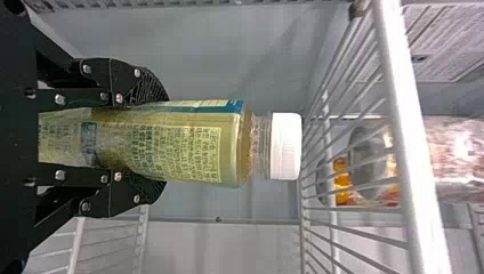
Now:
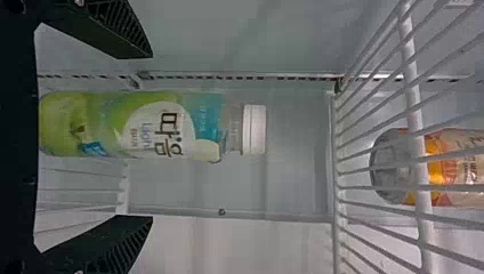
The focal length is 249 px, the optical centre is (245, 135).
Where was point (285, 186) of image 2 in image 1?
[266, 199]
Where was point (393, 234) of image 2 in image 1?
[322, 223]
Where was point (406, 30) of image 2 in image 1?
[324, 100]
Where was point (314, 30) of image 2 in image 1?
[277, 92]
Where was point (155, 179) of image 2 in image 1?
[167, 195]
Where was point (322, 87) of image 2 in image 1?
hidden
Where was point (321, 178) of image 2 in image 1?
[292, 192]
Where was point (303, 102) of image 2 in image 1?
hidden
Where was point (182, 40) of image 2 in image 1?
[190, 97]
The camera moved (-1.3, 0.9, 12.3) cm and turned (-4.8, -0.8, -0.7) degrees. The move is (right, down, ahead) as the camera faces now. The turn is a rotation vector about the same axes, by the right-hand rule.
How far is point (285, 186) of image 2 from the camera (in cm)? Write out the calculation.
Same point in image 1: (266, 199)
Lens distortion: small
Without the rotation = (266, 199) rotated by (4.8, 0.8, 0.7) degrees = (268, 178)
Parallax in x = 268 - 285 = -17 px
Pixels from centre = 268 - 245 = 23 px
Depth = (focal length * move right - pixels from centre * move ahead) / parallax = (249 * (-1.3) - 23 * 12.3) / (-17) = (-323.7 - 282.9) / (-17) = -606.6 / (-17) = 35.7 cm
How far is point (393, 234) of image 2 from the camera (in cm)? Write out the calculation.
Same point in image 1: (322, 223)
Lens distortion: small
Without the rotation = (322, 223) rotated by (4.8, 0.8, 0.7) degrees = (323, 201)
Parallax in x = 323 - 393 = -70 px
Pixels from centre = 323 - 245 = 78 px
Depth = (focal length * move right - pixels from centre * move ahead) / parallax = (249 * (-1.3) - 78 * 12.3) / (-70) = (-323.7 - 959.4) / (-70) = -1283.1 / (-70) = 18.3 cm
